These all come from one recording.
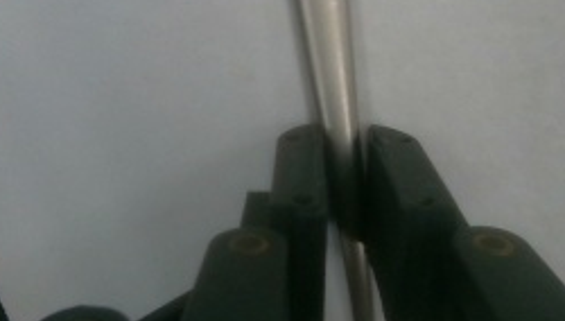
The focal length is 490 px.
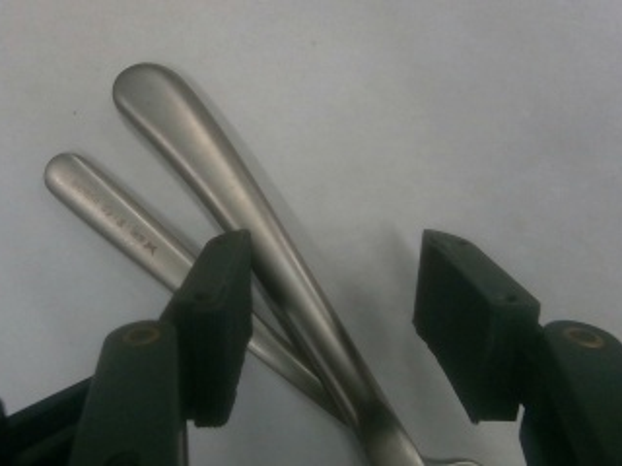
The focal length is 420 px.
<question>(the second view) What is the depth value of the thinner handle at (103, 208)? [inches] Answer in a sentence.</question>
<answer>The camera sees the thinner handle at (103, 208) at a depth of 4.4 inches.</answer>
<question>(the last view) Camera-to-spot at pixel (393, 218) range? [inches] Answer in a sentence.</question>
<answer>The spot at pixel (393, 218) is at a depth of 4.7 inches.</answer>
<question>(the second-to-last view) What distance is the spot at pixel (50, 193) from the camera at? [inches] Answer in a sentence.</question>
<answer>The camera sees the spot at pixel (50, 193) at a depth of 4.5 inches.</answer>
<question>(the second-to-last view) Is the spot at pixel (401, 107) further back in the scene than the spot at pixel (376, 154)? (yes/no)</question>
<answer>yes</answer>
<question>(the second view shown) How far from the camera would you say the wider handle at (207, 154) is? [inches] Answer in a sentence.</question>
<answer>The wider handle at (207, 154) appears at a camera distance of 4.3 inches.</answer>
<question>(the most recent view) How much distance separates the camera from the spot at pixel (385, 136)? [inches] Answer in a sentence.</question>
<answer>From the lens, the spot at pixel (385, 136) is about 4.7 inches away.</answer>
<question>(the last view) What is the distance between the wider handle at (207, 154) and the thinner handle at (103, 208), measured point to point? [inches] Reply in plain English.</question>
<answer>Straight-line distance, the wider handle at (207, 154) to the thinner handle at (103, 208): 1.3 inches.</answer>
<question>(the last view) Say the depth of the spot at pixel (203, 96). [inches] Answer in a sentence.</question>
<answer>From the lens, the spot at pixel (203, 96) is about 4.6 inches away.</answer>
